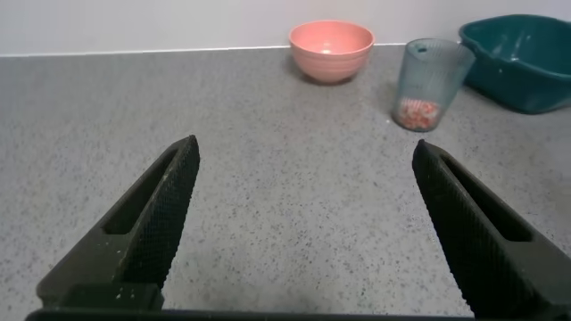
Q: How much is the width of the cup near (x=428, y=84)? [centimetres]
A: Approx. 7.4 cm
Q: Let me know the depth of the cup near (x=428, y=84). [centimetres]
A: Approx. 36.6 cm
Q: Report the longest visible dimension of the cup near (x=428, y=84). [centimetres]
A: Approx. 12.7 cm
